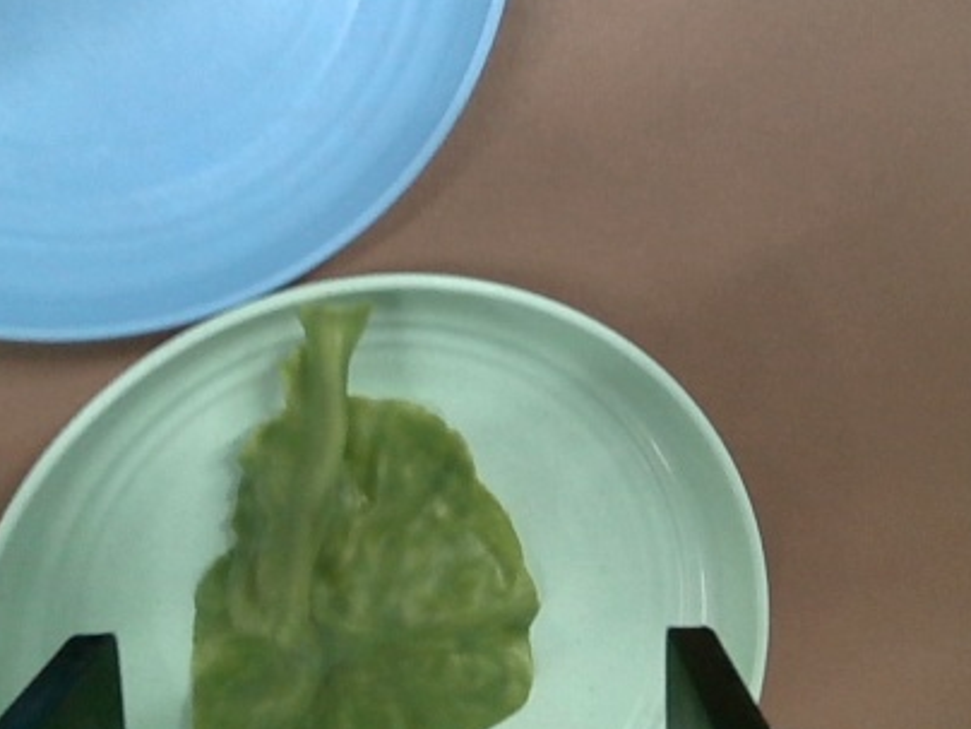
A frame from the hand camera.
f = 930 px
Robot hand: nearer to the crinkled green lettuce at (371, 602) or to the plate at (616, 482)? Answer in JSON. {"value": "crinkled green lettuce"}
